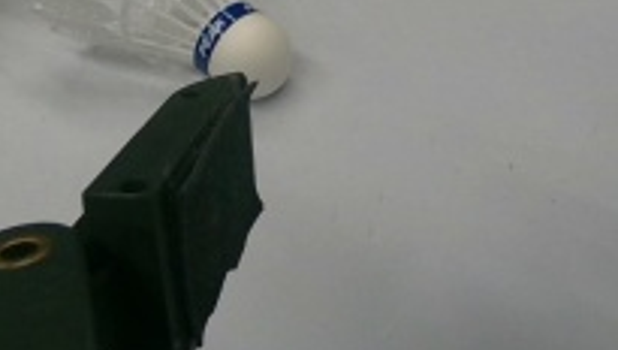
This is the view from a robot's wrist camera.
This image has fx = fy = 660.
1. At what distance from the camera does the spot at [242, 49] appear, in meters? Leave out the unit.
0.187
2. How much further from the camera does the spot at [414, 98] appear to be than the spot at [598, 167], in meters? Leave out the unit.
0.028
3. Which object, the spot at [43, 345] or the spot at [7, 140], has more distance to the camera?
spot at [7, 140]
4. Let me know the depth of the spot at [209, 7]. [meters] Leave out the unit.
0.192
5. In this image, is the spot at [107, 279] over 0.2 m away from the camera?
No
